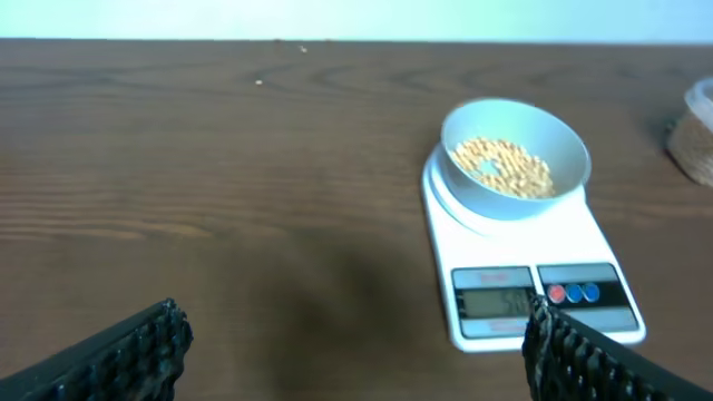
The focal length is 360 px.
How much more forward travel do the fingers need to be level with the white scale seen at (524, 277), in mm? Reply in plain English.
For the fingertips to be even with the white scale seen at (524, 277), the arm must advance 164mm.
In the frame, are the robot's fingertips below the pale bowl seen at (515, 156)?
Yes.
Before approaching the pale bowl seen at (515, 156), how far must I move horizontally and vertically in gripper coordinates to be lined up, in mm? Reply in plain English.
The alignment correction needed for the pale bowl seen at (515, 156) in the gripper frame is 147mm right and 39mm down.
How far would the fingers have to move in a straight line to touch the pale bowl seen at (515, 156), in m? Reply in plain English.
The Euclidean distance from the gripper fingertips to the pale bowl seen at (515, 156) is 0.295m.
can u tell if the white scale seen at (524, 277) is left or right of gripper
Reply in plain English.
To line up with the white scale seen at (524, 277), the gripper must shift right.
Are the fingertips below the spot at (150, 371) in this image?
No.
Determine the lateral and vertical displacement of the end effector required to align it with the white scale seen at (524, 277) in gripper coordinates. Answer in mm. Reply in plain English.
In the gripper frame, pointing the fingers straight at the white scale seen at (524, 277) calls for a shift of 134mm right and 112mm down.
